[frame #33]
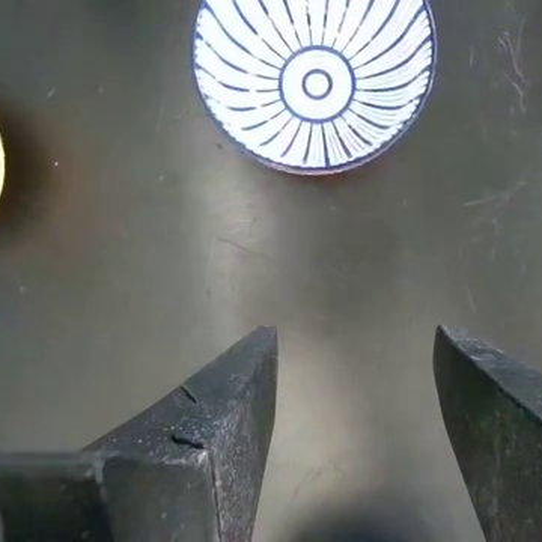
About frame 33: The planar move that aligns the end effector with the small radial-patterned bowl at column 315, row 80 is 1 centimeter left and 6 centimeters up.
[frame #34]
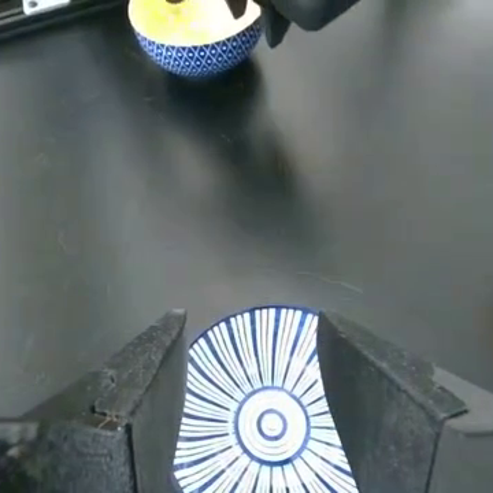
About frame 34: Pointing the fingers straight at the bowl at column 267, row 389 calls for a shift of 2 centimeters right and 12 centimeters down.
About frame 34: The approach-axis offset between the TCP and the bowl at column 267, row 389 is 13 centimeters.
